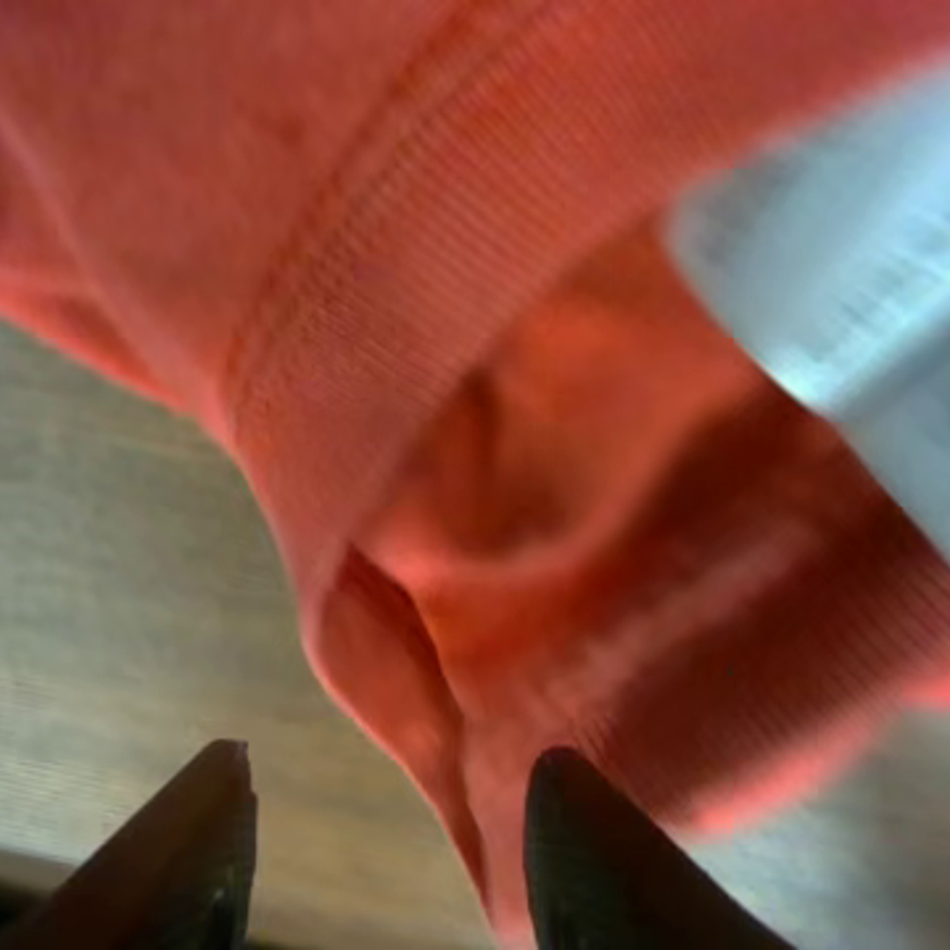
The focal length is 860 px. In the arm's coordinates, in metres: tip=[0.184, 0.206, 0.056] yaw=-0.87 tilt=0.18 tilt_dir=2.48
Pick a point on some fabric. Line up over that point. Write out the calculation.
Fabric: at (510, 518)
Going straight down, the gripper lands at: (449, 531)
Gap right in the picture ≈ 0.009 m
Gap up in the picture ≈ 0.001 m
Picture right, in the arm's axes = (cos(yaw), sin(yaw)) = (cos(-0.87), sin(-0.87)) = (0.645, -0.764)
Picture up, in the arm's axes = (-sin(yaw), cos(yaw)) = (0.764, 0.645)
Move = gap right · picture right + gap up · picture up = 0.009 · (0.645, -0.764) + 0.001 · (0.764, 0.645) = (0.007, -0.006) m
Target = tip + move = (0.184, 0.206) + (0.007, -0.006) = (0.191, 0.200) m
Distance to move = √(0.007² + (-0.006)²) = 0.009 m
Lined up before moving (within 0.02 m)? 0.009 < 0.02, so yes
